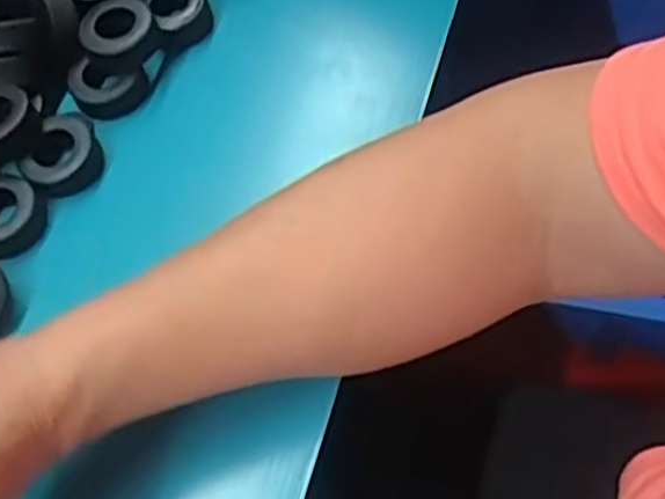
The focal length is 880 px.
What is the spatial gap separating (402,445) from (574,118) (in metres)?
0.270

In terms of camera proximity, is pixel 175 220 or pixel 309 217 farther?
pixel 175 220

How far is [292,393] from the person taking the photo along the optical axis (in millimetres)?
337

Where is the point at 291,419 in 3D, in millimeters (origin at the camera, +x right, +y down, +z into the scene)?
(-16, 65, 337)

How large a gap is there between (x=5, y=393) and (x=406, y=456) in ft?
1.000

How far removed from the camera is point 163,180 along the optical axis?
0.434 m

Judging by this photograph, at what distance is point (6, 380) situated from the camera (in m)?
0.275

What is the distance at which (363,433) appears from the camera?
53.1 cm

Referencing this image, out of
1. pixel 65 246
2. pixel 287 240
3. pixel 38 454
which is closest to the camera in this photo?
pixel 38 454

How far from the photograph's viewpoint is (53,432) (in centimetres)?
27.9

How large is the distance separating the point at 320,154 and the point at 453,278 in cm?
14.7

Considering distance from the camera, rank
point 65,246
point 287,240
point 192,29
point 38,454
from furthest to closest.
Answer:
point 192,29, point 65,246, point 287,240, point 38,454

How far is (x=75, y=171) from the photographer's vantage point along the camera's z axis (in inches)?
16.23

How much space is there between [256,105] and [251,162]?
0.030 metres

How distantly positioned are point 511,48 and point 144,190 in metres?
0.455

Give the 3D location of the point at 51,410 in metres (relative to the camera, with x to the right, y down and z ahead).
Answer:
(-0.090, 0.052, 0.279)

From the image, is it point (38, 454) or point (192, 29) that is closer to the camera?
point (38, 454)

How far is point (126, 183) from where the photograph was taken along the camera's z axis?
16.85 inches

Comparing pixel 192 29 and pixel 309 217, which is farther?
pixel 192 29

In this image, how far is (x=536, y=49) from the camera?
30.59 inches

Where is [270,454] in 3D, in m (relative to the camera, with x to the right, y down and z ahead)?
(-0.024, 0.078, 0.335)

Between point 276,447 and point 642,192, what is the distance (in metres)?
0.161

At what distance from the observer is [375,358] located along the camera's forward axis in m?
0.330
